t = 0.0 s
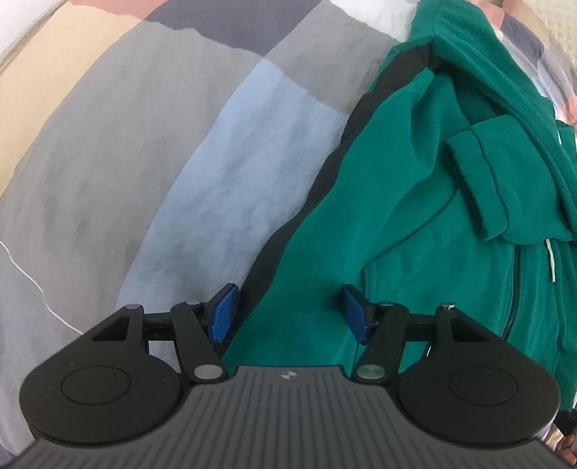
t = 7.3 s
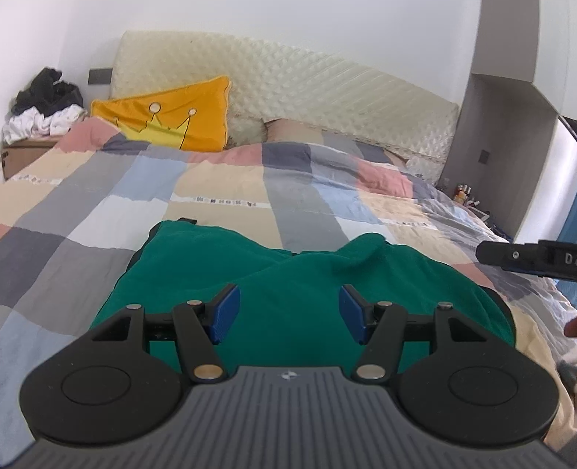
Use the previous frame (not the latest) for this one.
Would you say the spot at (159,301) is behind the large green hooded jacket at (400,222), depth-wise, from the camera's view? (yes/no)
no
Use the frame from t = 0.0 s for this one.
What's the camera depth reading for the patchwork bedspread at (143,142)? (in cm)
Seen from the camera, the patchwork bedspread at (143,142) lies at a depth of 18.1 centimeters.
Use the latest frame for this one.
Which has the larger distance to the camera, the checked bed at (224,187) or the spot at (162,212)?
In terms of distance to the camera, between the checked bed at (224,187) and the spot at (162,212) the larger belongs to the checked bed at (224,187).
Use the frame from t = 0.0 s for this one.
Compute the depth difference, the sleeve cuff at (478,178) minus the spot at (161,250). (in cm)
The depth gap between the spot at (161,250) and the farther sleeve cuff at (478,178) is 5.3 centimeters.
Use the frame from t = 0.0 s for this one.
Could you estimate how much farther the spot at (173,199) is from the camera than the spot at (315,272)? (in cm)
The range offset of the spot at (173,199) beyond the spot at (315,272) is 3.4 centimeters.
